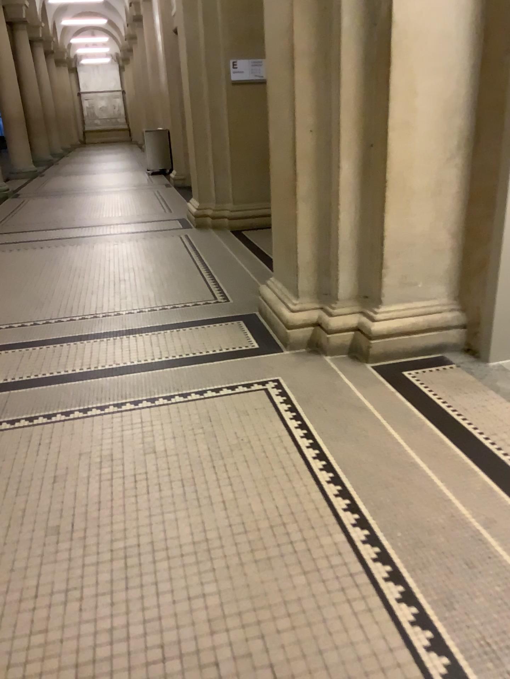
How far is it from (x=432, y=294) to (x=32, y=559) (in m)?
2.28

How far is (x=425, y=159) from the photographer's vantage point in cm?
276

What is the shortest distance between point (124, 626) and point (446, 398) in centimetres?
174

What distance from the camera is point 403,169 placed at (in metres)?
2.74

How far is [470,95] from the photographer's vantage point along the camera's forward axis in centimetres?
268

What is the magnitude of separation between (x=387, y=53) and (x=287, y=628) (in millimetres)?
2368

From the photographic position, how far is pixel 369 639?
1.45 metres

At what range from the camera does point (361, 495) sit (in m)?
1.99

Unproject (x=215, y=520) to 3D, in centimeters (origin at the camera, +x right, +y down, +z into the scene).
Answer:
(-13, 64, 191)

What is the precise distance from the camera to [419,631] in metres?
1.46

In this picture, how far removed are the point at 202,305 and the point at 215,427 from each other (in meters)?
1.70

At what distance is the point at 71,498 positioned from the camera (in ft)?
6.75

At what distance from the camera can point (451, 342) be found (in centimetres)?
307

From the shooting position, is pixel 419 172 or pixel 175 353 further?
pixel 175 353

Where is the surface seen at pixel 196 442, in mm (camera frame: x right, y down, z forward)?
(-242, 470, 2371)

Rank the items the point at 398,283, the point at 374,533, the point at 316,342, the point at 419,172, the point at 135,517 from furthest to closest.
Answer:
the point at 316,342, the point at 398,283, the point at 419,172, the point at 135,517, the point at 374,533

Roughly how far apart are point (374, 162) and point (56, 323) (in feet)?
7.89

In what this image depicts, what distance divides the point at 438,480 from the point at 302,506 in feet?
1.69

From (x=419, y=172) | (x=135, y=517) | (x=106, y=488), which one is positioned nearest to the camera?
(x=135, y=517)

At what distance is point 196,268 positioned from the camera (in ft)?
16.0

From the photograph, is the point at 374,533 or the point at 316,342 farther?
the point at 316,342

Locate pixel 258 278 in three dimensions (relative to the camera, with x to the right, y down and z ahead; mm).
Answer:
(31, -434, 4535)

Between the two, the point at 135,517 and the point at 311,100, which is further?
the point at 311,100
